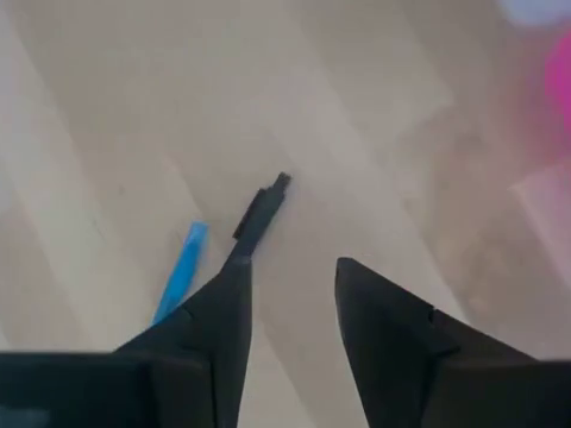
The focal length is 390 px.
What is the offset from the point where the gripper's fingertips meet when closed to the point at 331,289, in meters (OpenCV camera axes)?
(0.020, 0.020, 0.090)

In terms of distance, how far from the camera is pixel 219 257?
204 mm

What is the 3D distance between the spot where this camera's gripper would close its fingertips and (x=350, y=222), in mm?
96

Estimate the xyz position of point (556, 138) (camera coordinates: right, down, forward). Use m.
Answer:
(0.129, -0.036, 0.192)

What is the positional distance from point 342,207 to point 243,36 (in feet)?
0.346

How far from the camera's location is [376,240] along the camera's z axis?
0.649 ft

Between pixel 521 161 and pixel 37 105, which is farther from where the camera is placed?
pixel 37 105

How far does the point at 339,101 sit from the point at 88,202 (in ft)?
0.489

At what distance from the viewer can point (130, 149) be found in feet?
0.686

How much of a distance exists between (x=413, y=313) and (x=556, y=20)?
19.2 cm

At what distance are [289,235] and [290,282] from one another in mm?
24

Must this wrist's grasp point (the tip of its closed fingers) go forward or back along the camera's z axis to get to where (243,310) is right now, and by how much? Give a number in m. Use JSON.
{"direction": "back", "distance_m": 0.026}

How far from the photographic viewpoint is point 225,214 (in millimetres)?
205

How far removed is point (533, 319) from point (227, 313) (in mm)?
179

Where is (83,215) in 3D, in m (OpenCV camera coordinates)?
(-0.115, 0.001, 0.211)

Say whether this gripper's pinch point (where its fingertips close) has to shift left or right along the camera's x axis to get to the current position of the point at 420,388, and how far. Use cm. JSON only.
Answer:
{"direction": "right", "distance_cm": 1.8}

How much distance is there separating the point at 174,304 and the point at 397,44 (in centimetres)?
17.9

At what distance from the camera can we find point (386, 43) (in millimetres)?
200

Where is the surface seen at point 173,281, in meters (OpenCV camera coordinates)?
(-0.061, 0.036, 0.205)

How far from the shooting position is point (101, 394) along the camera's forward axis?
0.033 metres

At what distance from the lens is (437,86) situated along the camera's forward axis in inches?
7.76

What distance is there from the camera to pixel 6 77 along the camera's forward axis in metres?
0.215

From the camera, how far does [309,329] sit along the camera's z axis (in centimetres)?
20.0
